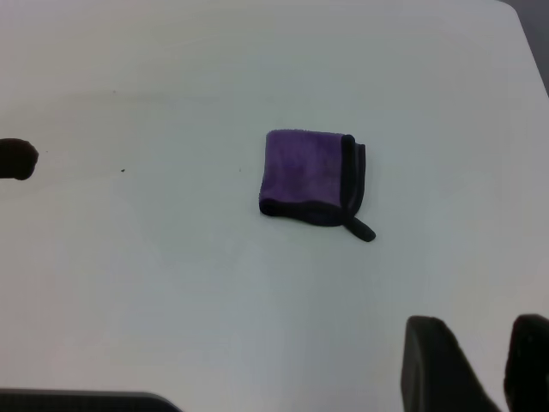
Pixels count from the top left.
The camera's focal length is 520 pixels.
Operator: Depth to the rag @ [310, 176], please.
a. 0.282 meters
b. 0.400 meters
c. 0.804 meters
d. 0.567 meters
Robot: d
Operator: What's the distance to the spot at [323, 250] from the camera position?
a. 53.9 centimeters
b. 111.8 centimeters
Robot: a
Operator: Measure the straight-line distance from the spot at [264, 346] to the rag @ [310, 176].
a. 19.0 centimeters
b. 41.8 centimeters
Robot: a
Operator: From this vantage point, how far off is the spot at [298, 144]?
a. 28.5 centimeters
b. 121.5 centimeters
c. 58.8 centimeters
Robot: c
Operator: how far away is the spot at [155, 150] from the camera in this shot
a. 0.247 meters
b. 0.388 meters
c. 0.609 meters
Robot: c
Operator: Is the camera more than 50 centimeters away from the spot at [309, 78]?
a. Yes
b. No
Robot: a
